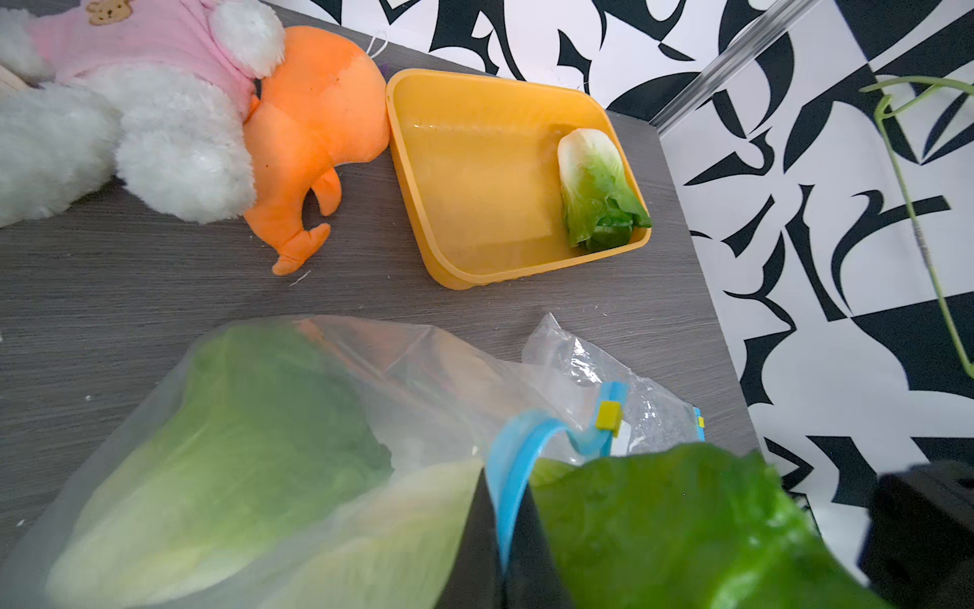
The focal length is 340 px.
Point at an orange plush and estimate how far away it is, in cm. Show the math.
Position in the image: (317, 122)
Opposite edges: (263, 240), (357, 45)
Span in pixels = √((357 - 263)² + (240 - 45)²) = 216 px
True span ≈ 19.1 cm
Distance from the camera = focal length · true span / span in pixels = 340 · 19.1 / 216 = 30.1 cm
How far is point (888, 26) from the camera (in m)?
0.47
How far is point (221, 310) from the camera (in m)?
0.30
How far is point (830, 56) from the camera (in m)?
0.52
